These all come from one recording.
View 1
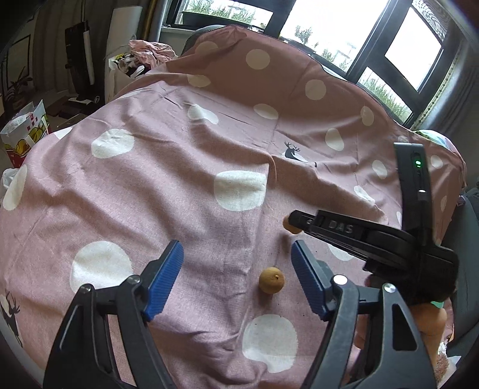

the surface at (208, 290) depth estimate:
0.142 m.
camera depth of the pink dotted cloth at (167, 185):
0.203 m.
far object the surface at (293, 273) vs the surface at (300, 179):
The surface at (300, 179).
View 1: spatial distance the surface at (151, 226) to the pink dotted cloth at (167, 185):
0.053 m.
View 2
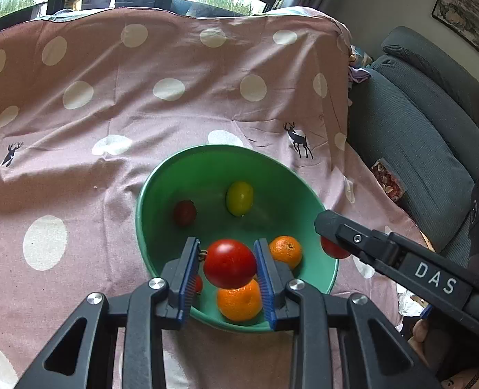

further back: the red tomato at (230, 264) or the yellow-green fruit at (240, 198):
The yellow-green fruit.
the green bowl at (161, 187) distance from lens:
0.202 m.
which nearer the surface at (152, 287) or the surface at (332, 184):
The surface at (152, 287).
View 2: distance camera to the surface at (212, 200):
0.275 m.
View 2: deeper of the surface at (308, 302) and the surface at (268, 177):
The surface at (268, 177).
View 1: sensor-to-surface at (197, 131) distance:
0.279 m.
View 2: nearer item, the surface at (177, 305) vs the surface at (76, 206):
The surface at (177, 305).
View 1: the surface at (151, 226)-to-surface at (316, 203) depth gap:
0.108 m.
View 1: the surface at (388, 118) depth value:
0.464 m.
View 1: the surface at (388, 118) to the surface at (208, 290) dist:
0.754 m.
